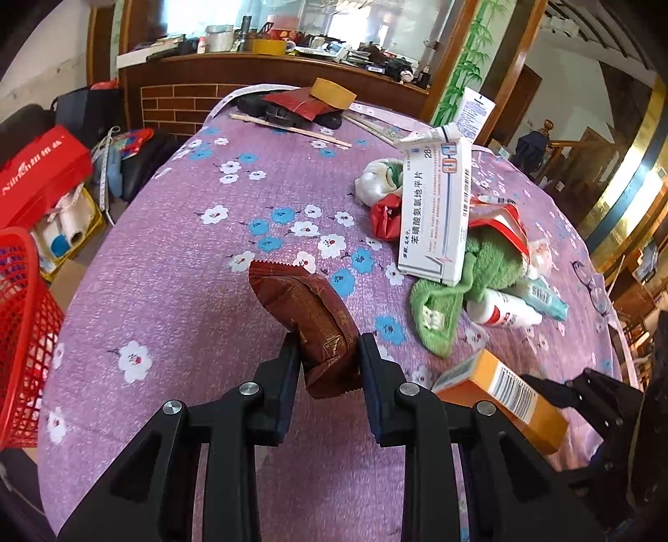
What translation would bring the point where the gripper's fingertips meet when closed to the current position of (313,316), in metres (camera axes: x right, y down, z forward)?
(-0.007, -0.018, -0.023)

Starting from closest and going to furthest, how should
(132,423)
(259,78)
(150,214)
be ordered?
1. (132,423)
2. (150,214)
3. (259,78)

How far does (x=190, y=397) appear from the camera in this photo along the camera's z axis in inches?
4.37

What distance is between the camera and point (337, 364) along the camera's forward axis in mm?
103

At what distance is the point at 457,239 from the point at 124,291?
233 millimetres

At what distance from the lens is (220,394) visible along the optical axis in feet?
0.39

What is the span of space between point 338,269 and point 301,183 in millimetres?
112

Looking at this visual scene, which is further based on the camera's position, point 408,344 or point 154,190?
point 154,190

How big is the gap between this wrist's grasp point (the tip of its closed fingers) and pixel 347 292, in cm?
5.6

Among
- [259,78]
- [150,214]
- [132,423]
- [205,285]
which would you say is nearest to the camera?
[132,423]

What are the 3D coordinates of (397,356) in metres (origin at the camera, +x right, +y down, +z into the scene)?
(0.043, 0.052, 0.156)

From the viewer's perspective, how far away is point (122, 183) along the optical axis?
0.55 m

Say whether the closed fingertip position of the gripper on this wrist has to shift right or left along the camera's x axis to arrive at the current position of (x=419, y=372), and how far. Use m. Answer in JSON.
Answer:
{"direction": "right", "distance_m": 0.058}

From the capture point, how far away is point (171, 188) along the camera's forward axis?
0.20 meters

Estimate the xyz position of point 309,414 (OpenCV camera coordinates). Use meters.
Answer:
(-0.011, 0.074, 0.123)

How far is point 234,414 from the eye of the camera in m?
0.06

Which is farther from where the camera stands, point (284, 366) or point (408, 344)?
point (408, 344)

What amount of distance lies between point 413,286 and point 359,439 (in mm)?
118

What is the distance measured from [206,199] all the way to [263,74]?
0.68 metres

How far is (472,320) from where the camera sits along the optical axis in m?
0.18

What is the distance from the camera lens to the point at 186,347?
127 millimetres

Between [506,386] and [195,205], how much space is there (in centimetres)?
26.3

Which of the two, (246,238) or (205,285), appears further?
(246,238)

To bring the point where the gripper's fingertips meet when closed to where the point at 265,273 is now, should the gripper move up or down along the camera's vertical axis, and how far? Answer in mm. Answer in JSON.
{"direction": "up", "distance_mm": 36}

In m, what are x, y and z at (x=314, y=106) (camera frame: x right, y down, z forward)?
(-0.024, -0.246, 0.314)

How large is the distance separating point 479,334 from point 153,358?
0.23 meters

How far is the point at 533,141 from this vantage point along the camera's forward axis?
1782mm
